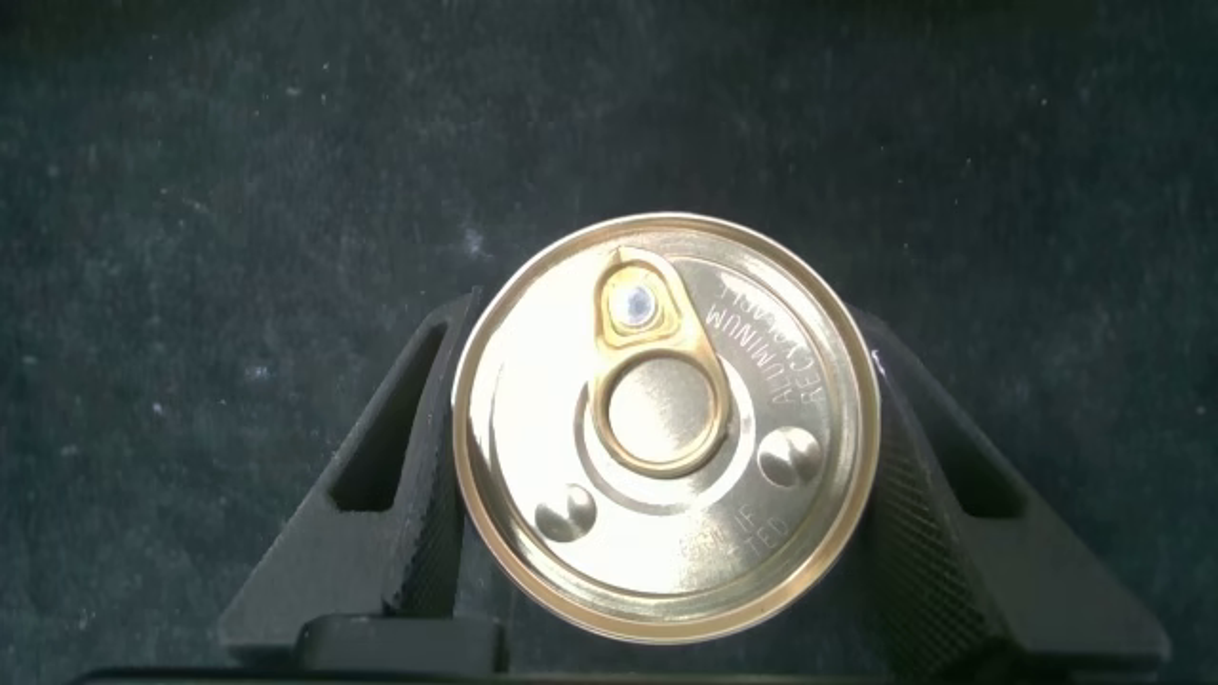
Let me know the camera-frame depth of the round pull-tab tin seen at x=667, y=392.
Around 3.7 in.
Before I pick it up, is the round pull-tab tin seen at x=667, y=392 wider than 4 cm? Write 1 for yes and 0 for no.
1
